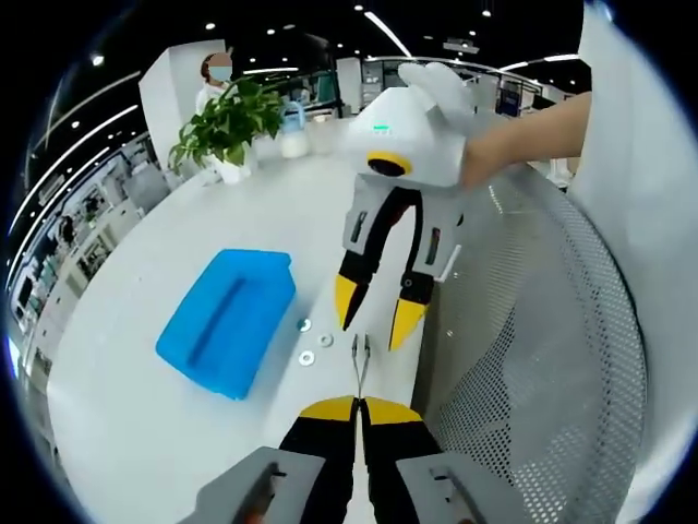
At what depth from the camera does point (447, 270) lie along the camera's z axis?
0.160 meters

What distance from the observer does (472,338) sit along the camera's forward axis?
220mm

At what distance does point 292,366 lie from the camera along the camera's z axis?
0.720 ft

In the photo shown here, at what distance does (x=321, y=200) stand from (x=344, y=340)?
1.050 feet

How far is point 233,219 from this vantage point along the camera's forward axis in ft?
1.453

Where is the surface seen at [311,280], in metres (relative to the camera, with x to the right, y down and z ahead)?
(-0.067, -0.006, 0.299)

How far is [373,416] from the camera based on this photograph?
8.9cm

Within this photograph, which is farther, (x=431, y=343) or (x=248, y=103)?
(x=248, y=103)

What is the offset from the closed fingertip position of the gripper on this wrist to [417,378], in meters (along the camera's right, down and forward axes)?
(0.052, 0.036, 0.100)

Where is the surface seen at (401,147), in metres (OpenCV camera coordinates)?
(0.020, -0.068, 0.098)

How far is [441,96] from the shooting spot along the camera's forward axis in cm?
8.4

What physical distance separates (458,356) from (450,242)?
0.421 feet

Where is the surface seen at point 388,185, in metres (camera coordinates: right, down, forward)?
(0.021, -0.076, 0.164)

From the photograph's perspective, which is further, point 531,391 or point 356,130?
point 531,391

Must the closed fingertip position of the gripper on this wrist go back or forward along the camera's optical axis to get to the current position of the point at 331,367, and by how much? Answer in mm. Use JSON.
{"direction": "forward", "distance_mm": 101}

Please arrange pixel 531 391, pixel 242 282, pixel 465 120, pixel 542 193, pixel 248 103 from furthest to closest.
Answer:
pixel 248 103, pixel 242 282, pixel 542 193, pixel 531 391, pixel 465 120

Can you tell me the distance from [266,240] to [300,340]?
0.212 metres

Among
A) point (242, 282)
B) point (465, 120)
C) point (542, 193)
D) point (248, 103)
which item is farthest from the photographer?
point (248, 103)

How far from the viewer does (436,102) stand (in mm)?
87

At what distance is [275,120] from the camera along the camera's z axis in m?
0.547

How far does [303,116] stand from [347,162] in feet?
0.798

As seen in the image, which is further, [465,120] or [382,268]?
[382,268]

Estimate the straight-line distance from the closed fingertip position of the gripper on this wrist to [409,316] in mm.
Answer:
75

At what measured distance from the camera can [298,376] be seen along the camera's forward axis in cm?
21.2

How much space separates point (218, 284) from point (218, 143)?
19.77 inches

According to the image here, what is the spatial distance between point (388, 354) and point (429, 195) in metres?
0.152

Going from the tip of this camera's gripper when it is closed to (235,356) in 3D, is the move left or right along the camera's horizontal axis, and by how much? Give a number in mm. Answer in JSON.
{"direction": "left", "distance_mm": 116}
